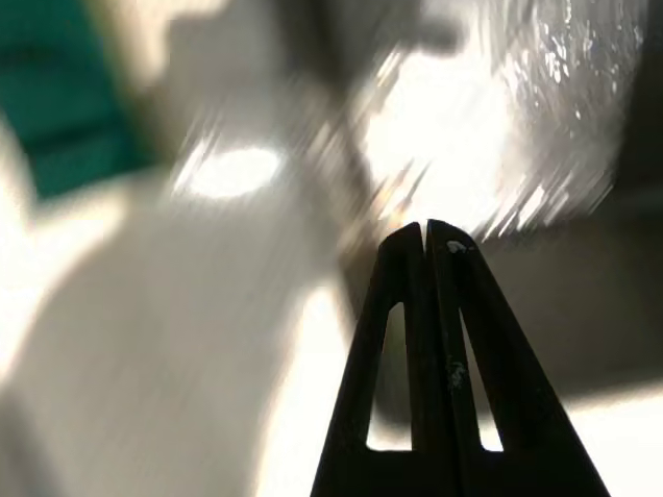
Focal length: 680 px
### Need depth of the surface at column 608, row 331 from the camera. Use a full sentence.
The distance between the camera and the surface at column 608, row 331 comes out to 343 millimetres.

### Estimate the distance that separates the surface at column 507, row 66 and the surface at column 608, row 331. Use a full sentence.
From the surface at column 507, row 66 to the surface at column 608, row 331 it is 214 millimetres.

### Is the surface at column 507, row 66 in front of the surface at column 89, row 414, as seen from the camera?
Nope

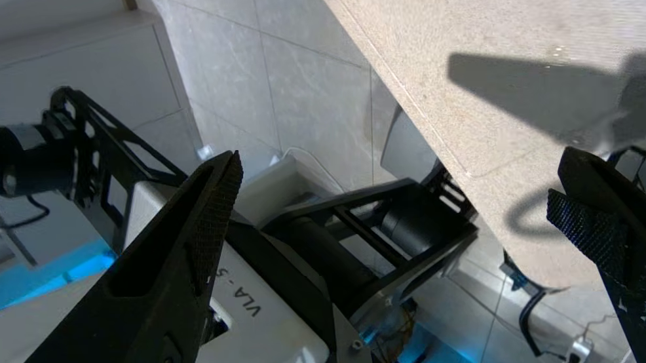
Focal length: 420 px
### Need depth of the surface at column 322, row 69 from the camera. Use a full sentence.
The distance between the camera and the surface at column 322, row 69 comes out to 1553 millimetres.

### Estimate the distance that separates the surface at column 537, row 219 and the surface at column 322, row 69. Use a full sentence.
From the surface at column 537, row 219 to the surface at column 322, row 69 it is 1450 millimetres.

### Is the surface at column 280, row 157 in front of the surface at column 584, row 105, as seen from the camera?
Nope

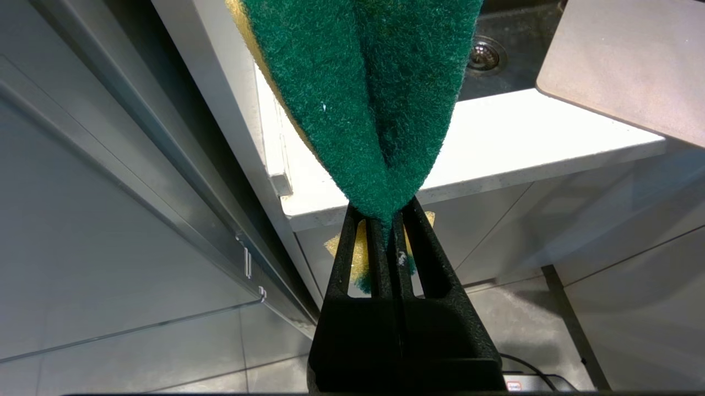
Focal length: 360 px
### Need depth of the surface at column 489, row 113 from the camera. Use a full sentence.
The distance between the camera and the surface at column 489, row 113 comes out to 403 millimetres.

### Estimate the distance that separates the surface at column 599, row 110 and the surface at column 638, row 225. Use a full sentence.
From the surface at column 599, row 110 to the surface at column 638, row 225 it is 495 millimetres.

### Is the surface at column 683, row 153 in front of the surface at column 110, row 32, as seen from the camera?
Nope

